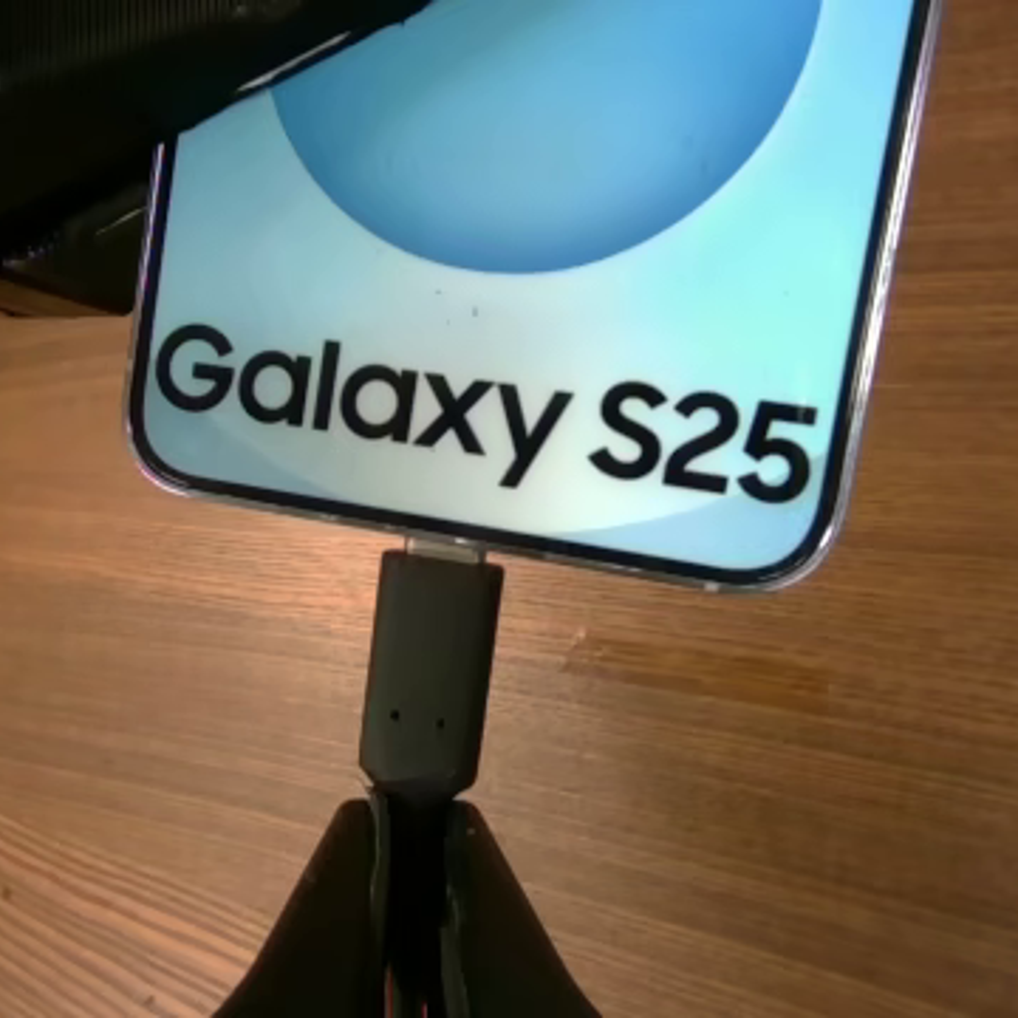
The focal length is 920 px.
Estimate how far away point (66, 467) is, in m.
0.514
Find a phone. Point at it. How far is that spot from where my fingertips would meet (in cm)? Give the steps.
Where the fingertips would meet: at (410, 843), depth ~ 9.5 cm
Phone: at (518, 267), depth ~ 8.7 cm
Forward = object depth - fingertip depth = 8.7 - 9.5 = -0.8 cm
Right of the fingertips ~ 1.0 cm
Down from the fingertips ~ -5.8 cm
Distance = sqrt(forward**2 + right**2 + down**2) = sqrt((-0.8)**2 + 1.0**2 + (-5.8)**2) = 5.9 cm
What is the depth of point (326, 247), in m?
0.091
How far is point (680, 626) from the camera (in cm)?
32.7
